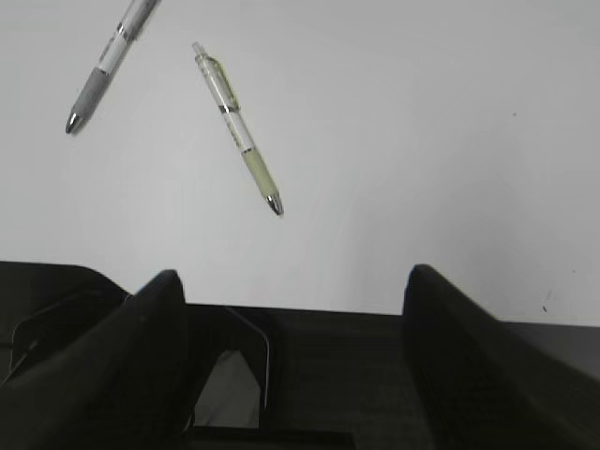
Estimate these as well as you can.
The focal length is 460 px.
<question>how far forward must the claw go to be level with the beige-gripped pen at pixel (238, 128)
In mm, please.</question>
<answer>around 239 millimetres</answer>
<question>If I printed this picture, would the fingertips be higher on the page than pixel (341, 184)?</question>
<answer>no</answer>
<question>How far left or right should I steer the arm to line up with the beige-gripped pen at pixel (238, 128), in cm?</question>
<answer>left: 4.0 centimetres</answer>
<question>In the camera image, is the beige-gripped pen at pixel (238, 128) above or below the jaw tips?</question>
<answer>above</answer>
